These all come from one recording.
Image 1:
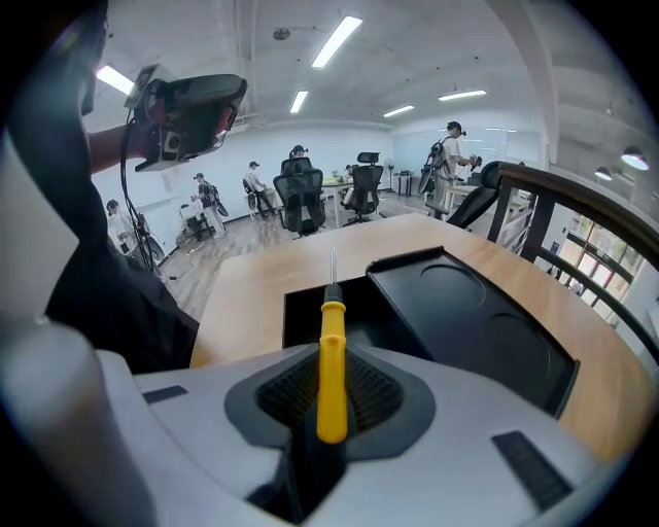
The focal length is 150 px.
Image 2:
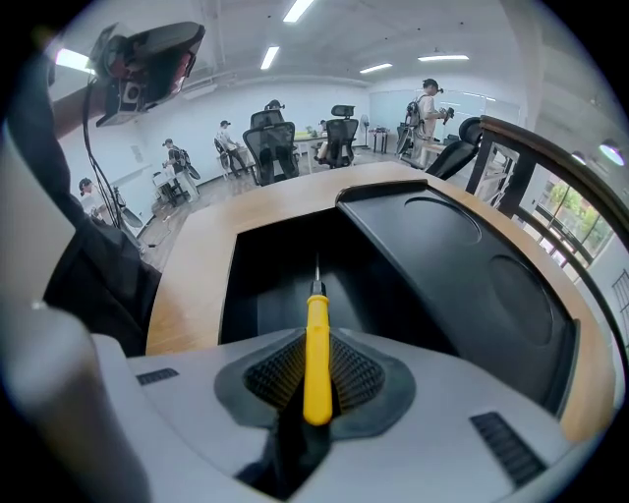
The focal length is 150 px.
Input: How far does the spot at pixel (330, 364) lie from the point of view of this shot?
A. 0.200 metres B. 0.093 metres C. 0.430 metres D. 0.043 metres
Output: B.
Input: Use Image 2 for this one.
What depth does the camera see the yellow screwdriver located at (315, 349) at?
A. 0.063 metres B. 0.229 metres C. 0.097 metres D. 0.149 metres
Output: C.
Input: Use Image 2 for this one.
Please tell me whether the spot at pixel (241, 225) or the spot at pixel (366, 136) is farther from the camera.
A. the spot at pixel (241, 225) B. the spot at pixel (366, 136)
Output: B.
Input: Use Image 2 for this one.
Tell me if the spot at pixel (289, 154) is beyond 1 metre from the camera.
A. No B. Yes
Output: B.
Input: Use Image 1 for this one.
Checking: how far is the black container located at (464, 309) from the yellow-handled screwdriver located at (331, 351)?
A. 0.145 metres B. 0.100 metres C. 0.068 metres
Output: A.
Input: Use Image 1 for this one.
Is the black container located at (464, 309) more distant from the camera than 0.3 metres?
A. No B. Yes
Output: A.
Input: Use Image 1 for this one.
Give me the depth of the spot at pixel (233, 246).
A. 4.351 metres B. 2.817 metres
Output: B.
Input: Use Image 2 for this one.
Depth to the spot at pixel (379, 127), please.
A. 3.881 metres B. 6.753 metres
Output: A.
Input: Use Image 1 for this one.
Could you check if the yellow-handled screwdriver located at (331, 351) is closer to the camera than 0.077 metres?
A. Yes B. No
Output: B.
